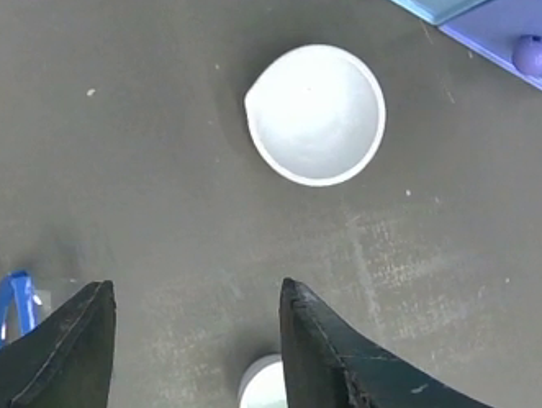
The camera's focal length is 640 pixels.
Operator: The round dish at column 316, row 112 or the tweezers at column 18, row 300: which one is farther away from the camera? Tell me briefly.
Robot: That's the round dish.
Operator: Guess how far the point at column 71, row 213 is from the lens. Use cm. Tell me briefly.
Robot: 30.4 centimetres, roughly.
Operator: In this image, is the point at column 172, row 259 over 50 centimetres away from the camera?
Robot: No.
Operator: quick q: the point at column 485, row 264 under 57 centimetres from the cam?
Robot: Yes.
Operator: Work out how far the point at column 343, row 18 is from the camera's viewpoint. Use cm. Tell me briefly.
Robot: Roughly 33.2 centimetres from the viewpoint.
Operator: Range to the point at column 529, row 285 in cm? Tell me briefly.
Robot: Its depth is about 36.1 centimetres.
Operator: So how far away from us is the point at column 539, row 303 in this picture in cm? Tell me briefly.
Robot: It's 36.3 centimetres away.
